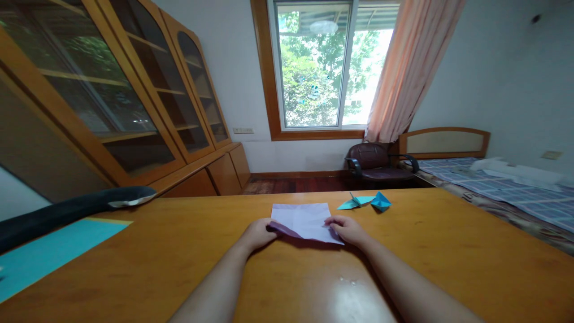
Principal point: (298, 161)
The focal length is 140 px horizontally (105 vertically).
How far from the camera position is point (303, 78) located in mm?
5053

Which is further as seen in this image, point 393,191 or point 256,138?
point 256,138

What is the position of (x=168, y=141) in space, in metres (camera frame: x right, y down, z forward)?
(-0.810, -0.166, 0.875)

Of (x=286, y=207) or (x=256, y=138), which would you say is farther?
(x=256, y=138)

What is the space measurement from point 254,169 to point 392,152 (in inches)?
70.69

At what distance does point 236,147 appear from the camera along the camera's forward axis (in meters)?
1.609

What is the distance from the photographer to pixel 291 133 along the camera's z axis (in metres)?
1.712

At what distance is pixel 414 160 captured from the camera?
4.438 ft

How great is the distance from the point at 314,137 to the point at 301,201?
1.352 meters

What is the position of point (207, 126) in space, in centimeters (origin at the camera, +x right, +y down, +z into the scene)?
(-84.0, -42.9, 130.1)

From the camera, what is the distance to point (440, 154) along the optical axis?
5.507 ft

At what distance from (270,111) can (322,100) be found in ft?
17.007

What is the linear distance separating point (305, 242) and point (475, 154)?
263.9cm

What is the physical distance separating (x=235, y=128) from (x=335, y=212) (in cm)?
166.7

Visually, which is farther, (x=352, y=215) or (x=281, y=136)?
(x=281, y=136)

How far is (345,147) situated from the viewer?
192.4cm

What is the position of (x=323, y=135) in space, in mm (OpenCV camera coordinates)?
(315, -424, 1736)

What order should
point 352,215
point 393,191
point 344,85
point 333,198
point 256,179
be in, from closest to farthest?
point 352,215, point 333,198, point 393,191, point 344,85, point 256,179

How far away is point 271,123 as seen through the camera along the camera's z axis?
1640 millimetres

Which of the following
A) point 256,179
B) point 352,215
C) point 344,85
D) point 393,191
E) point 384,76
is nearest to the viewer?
point 352,215

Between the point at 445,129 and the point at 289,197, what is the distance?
1921 millimetres

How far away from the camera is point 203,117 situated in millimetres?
1228

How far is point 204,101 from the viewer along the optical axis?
142.9cm
